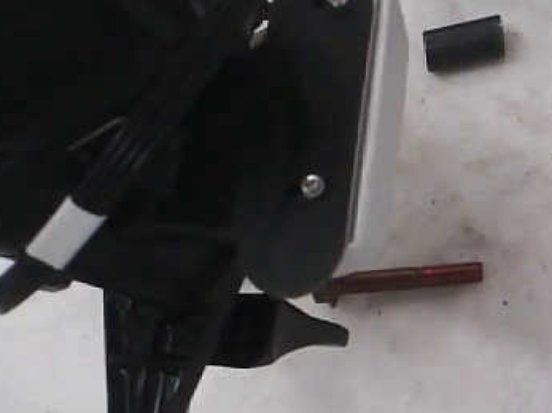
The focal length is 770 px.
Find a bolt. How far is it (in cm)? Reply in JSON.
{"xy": [396, 283], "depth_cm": 33.2}
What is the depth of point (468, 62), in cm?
34.0
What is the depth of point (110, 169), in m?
0.164
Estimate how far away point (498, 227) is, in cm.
33.4
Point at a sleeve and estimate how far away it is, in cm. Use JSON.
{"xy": [463, 43], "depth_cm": 33.5}
